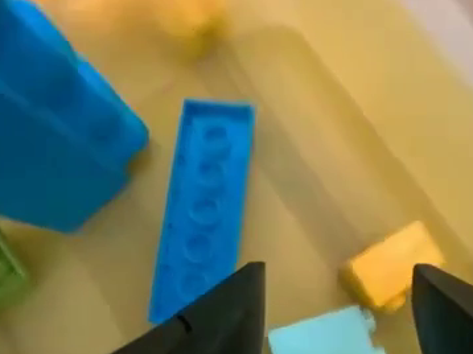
Which half, top or bottom, does the small yellow brick located at 377,271 occupy after the frame is given a three-quarter turn anticlockwise?
bottom
Suppose the picture is mirrored left-to-right. Is the small yellow brick located at 377,271 then to the right or left of the big blue block located at 11,134?
left
